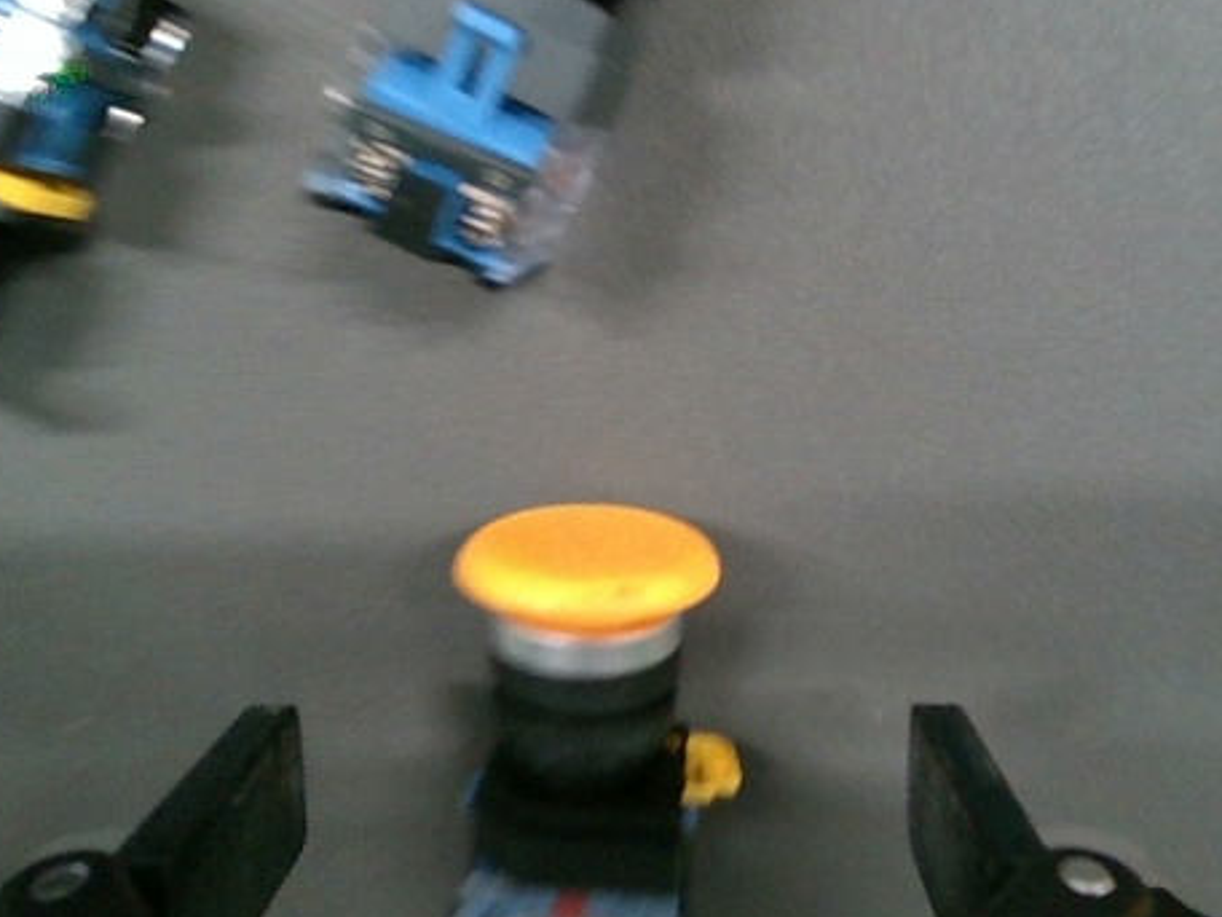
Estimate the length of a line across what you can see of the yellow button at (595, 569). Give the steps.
Physical span ~ 4.0 cm
Opposite edges: (454, 569), (719, 569)
Apparent span = 719 - 454 = 265 px
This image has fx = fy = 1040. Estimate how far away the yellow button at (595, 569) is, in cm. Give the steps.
Distance = focal length * physical span / apparent span = 1040 * 4.0 / 265 = 15.7 cm
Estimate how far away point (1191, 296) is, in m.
0.169
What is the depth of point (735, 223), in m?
0.171
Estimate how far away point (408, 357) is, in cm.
17.6
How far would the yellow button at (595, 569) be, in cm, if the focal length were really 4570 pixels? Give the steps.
Distance = focal length * physical span / apparent span = 4570 * 4.0 / 265 = 69.0 cm
